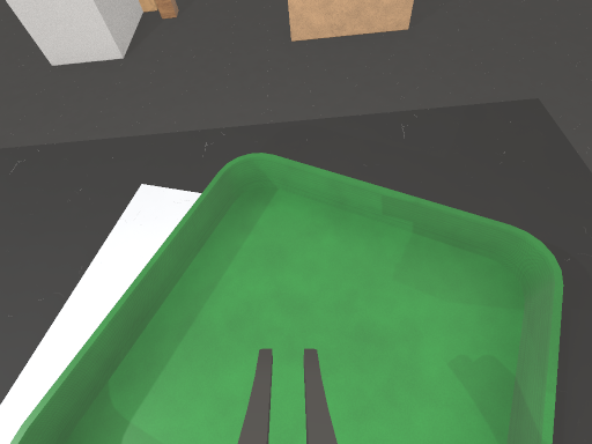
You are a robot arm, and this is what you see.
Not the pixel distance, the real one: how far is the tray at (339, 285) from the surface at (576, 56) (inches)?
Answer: That's roughly 75.3 in.
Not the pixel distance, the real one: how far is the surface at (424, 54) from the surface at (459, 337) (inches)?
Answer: That's roughly 67.1 in.
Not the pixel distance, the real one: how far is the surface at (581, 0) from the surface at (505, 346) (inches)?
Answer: That's roughly 93.9 in.
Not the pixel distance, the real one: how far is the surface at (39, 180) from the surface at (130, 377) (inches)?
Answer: That's roughly 9.1 in.
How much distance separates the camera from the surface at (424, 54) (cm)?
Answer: Looks like 160.5 cm.
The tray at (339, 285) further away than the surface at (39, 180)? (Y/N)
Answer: N.
